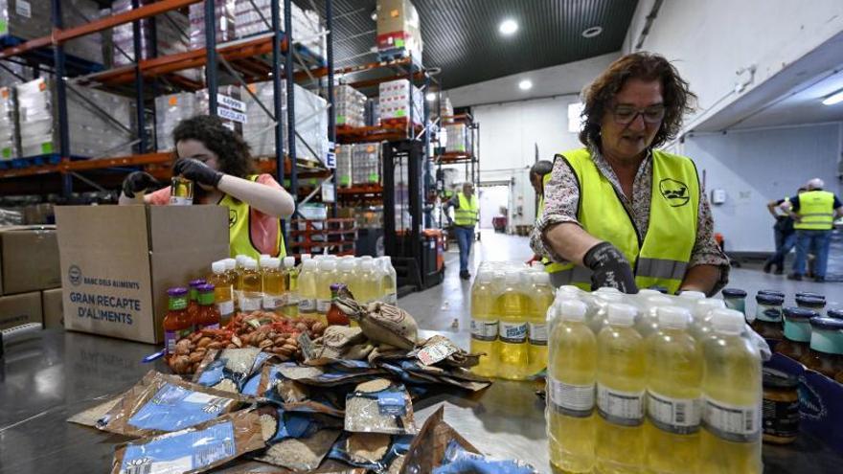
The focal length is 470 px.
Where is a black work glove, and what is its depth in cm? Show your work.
Pixel: (609, 268)
Edges: (588, 249), (637, 292)
Apparent span = sqrt((637 - 588)**2 + (292 - 249)**2) = 65 px
Real span ~ 13.2 cm
Distance = focal length * real span / apparent span = 470 * 13.2 / 65 = 95.4 cm
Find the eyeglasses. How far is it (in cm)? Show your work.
Pixel: (634, 112)
Edges: (612, 114), (664, 113)
Apparent span = sqrt((664 - 612)**2 + (114 - 113)**2) = 52 px
Real span ~ 12.9 cm
Distance = focal length * real span / apparent span = 470 * 12.9 / 52 = 116.6 cm
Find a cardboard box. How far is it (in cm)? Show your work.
Pixel: (132, 263)
Edges: (63, 296), (226, 219)
Apparent span = sqrt((226 - 63)**2 + (296 - 219)**2) = 180 px
Real span ~ 47.5 cm
Distance = focal length * real span / apparent span = 470 * 47.5 / 180 = 124.0 cm
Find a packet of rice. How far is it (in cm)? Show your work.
Pixel: (165, 407)
Edges: (98, 420), (239, 397)
Apparent span = sqrt((239 - 98)**2 + (420 - 397)**2) = 143 px
Real span ~ 24.8 cm
Distance = focal length * real span / apparent span = 470 * 24.8 / 143 = 81.5 cm
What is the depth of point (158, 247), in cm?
118.2
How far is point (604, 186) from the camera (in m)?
1.224
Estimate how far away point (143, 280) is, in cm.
117.8
